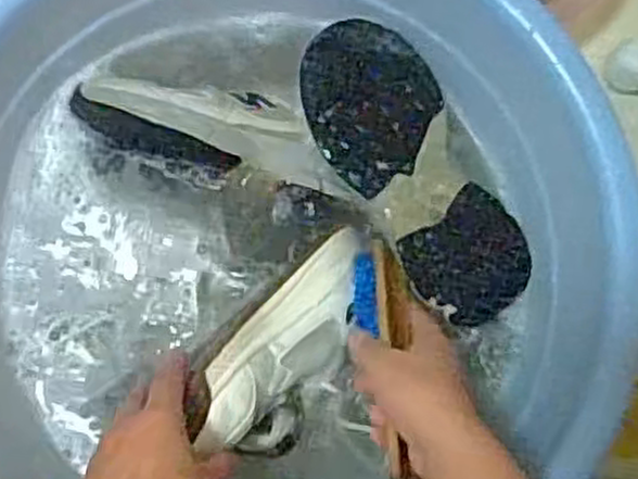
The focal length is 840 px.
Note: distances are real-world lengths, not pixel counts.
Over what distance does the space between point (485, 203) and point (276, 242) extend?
0.166m

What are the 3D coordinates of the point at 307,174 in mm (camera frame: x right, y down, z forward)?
(-9, -52, 665)

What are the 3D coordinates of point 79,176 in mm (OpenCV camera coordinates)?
(-188, -49, 653)

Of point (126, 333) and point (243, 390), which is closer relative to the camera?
point (243, 390)

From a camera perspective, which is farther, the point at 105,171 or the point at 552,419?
the point at 105,171

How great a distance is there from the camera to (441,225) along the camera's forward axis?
650 mm

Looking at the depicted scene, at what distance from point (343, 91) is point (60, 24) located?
0.218 metres

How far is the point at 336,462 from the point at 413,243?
0.580 ft

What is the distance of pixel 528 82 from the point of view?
0.618m

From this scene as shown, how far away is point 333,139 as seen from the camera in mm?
655

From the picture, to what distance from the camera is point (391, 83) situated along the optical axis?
26.08 inches

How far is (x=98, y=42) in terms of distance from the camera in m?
0.637

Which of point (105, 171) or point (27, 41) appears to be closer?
point (27, 41)

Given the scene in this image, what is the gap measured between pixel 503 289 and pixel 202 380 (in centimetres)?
25.1

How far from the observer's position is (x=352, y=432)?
0.641 metres

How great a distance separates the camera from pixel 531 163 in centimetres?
64.3

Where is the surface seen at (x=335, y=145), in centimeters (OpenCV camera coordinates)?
(1.3, -7.4, 65.5)

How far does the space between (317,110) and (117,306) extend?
219 mm

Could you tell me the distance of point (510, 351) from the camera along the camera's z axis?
656mm

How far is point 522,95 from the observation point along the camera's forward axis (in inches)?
24.67

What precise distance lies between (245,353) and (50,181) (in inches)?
8.38
